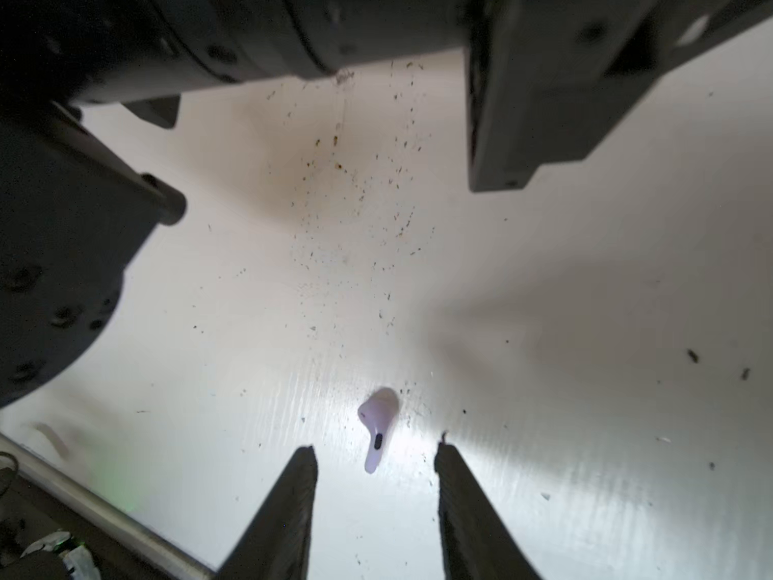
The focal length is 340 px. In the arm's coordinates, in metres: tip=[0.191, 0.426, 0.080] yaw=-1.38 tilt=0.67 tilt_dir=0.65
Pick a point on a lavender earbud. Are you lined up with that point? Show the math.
Lavender earbud: at (378, 411)
Going straight down, the gripper lands at: (419, 404)
Gap right in the image ≈ -0.017 m
Gap up in the image ≈ -0.003 m
Image right, in the arm's axes = (cos(yaw), sin(yaw)) = (cos(-1.38), sin(-1.38)) = (0.190, -0.982)
Image up, in the arm's axes = (-sin(yaw), cos(yaw)) = (0.982, 0.190)
Move = gap right * image right + gap up * image up = -0.017 * (0.190, -0.982) + (-0.003) * (0.982, 0.190) = (-0.006, 0.016) m
Goal = tip + move = (0.191, 0.426) + (-0.006, 0.016) = (0.185, 0.442) m
Distance to move = sqrt((-0.006)^2 + 0.016^2) = 0.017 m
Lined up (within 0.02 m)? 0.017 < 0.02, so yes
